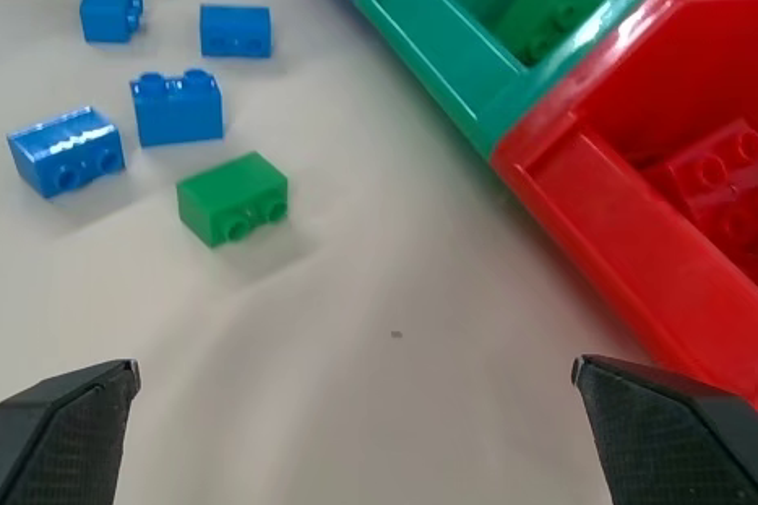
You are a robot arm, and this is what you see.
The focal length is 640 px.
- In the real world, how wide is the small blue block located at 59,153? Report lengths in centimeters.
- around 2.4 cm
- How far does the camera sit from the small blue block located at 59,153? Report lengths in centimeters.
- around 20.8 cm
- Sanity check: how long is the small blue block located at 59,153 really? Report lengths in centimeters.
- around 3.5 cm
